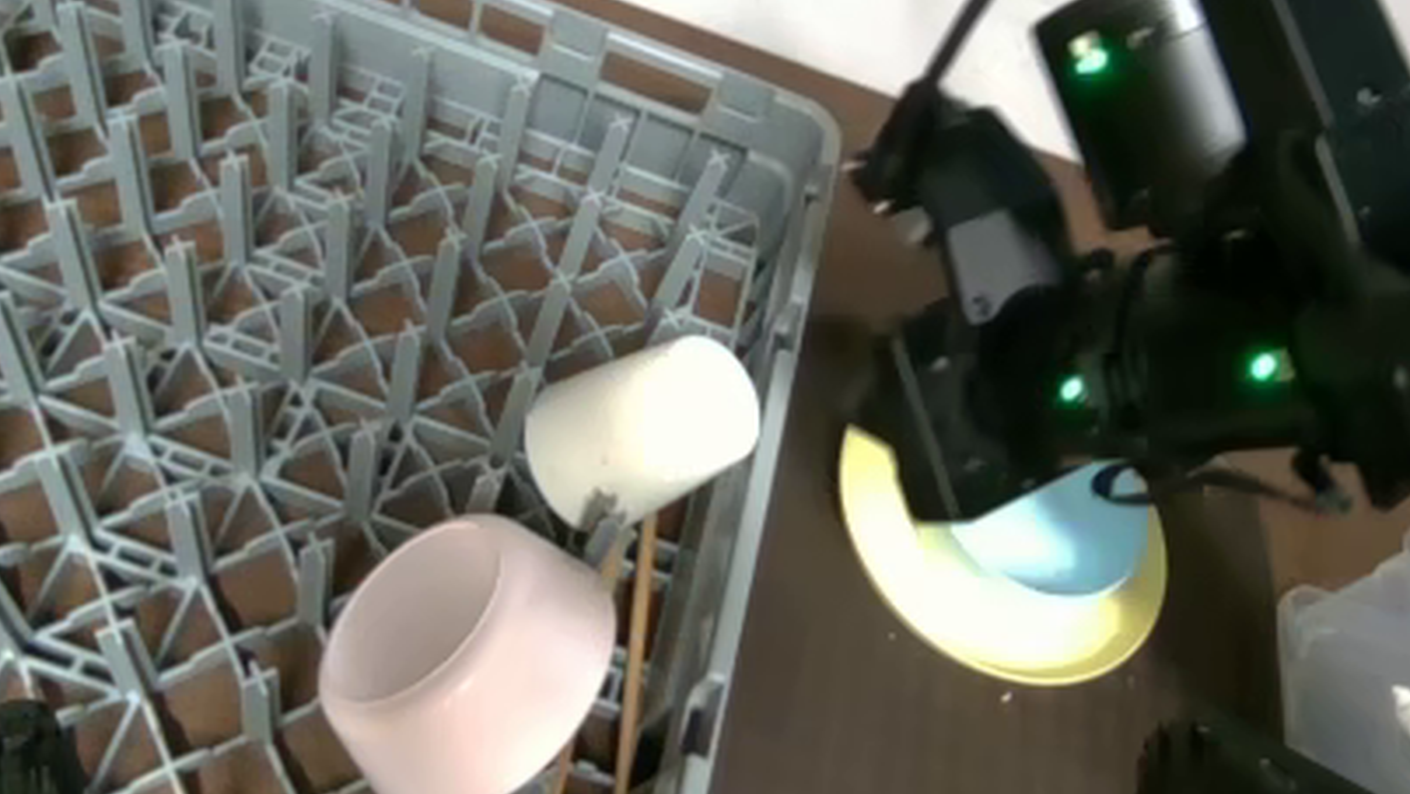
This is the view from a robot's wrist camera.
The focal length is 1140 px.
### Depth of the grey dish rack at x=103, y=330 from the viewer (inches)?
Looks like 21.5 in.

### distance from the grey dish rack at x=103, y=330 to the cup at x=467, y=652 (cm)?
approx 27.2 cm

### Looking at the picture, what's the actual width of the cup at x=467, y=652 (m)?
Close to 0.108 m.

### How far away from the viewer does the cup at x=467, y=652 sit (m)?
0.395 m from the camera.

